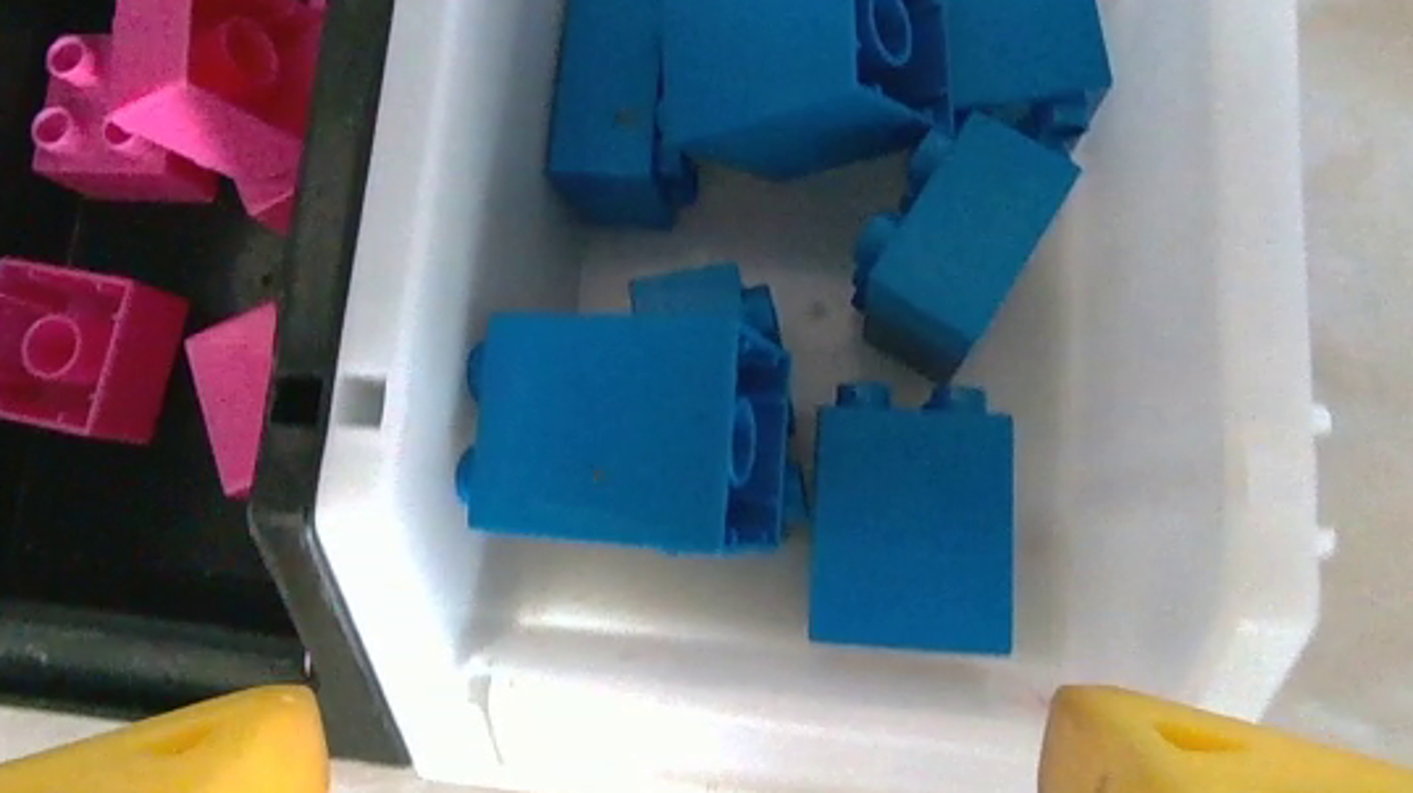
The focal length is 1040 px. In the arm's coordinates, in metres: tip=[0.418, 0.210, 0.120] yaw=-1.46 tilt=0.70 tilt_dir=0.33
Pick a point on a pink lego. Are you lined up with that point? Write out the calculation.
Pink lego: at (74, 350)
Going straight down, the gripper lands at: (758, 682)
Error right in the image ~ -0.138 m
Error up in the image ~ 0.062 m
Image right, in the arm's axes = (cos(yaw), sin(yaw)) = (cos(-1.46), sin(-1.46)) = (0.111, -0.994)
Image up, in the arm's axes = (-sin(yaw), cos(yaw)) = (0.994, 0.111)
Move = error right * image right + error up * image up = -0.138 * (0.111, -0.994) + 0.062 * (0.994, 0.111) = (0.046, 0.144) m
New position = tip + move = (0.418, 0.210) + (0.046, 0.144) = (0.464, 0.354) m
Length of the move = sqrt(0.046**2 + 0.144**2) = 0.151 m
Lined up (within 0.02 m)? 0.151 >= 0.02, so no
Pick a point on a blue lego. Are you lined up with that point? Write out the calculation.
Blue lego: at (802, 48)
Going straight down, the gripper lands at: (758, 682)
Error right in the image ~ 0.011 m
Error up in the image ~ 0.094 m
Image right, in the arm's axes = (cos(yaw), sin(yaw)) = (cos(-1.46), sin(-1.46)) = (0.111, -0.994)
Image up, in the arm's axes = (-sin(yaw), cos(yaw)) = (0.994, 0.111)
Move = error right * image right + error up * image up = 0.011 * (0.111, -0.994) + 0.094 * (0.994, 0.111) = (0.095, 0.000) m
New position = tip + move = (0.418, 0.210) + (0.095, 0.000) = (0.513, 0.210) m
Length of the move = sqrt(0.095**2 + 0.000**2) = 0.095 m
Lined up (within 0.02 m)? 0.095 >= 0.02, so no
